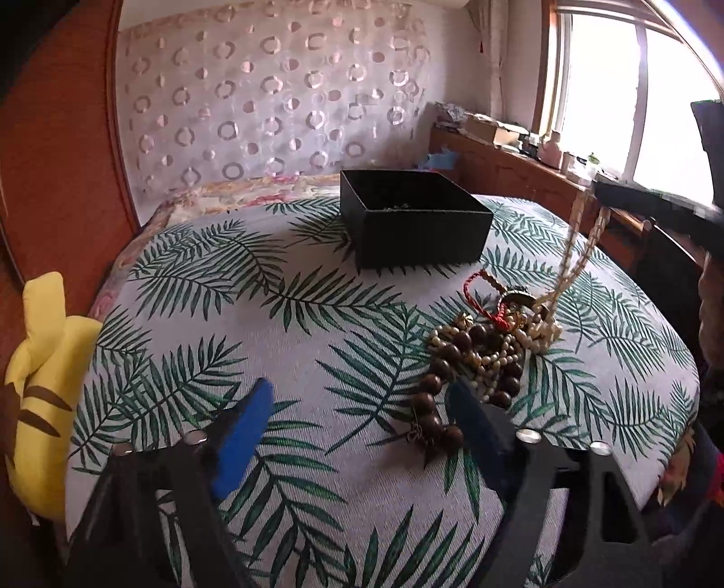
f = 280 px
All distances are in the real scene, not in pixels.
Determine the distance from the point at (402, 443) to the point at (408, 433). approximately 0.7 cm
Is the point at (511, 521) nearer to the camera than the point at (408, 433), or the other way round? the point at (511, 521)
Does the gap between the lens and the point at (477, 448) exceed 4 cm? Answer yes or no. yes
